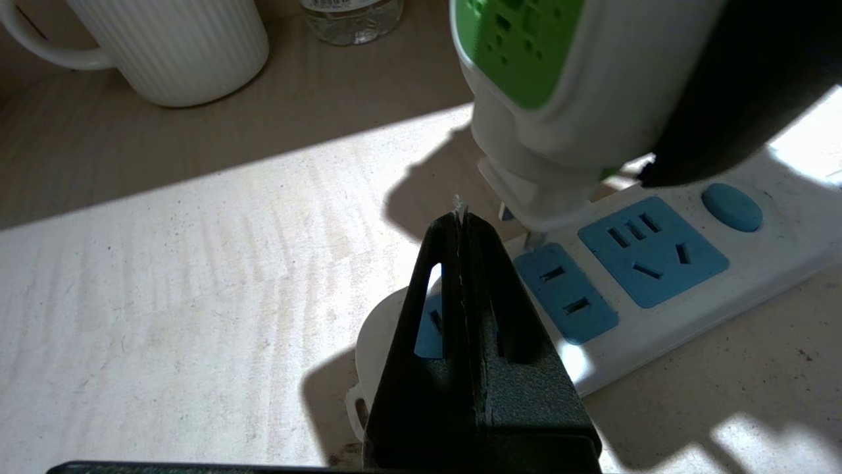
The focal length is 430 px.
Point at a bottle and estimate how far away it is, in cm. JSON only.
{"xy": [349, 22], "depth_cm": 28.2}
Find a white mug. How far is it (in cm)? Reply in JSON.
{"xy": [185, 47], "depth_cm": 24.6}
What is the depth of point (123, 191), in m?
0.232
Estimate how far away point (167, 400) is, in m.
0.161
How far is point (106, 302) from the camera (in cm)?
19.0
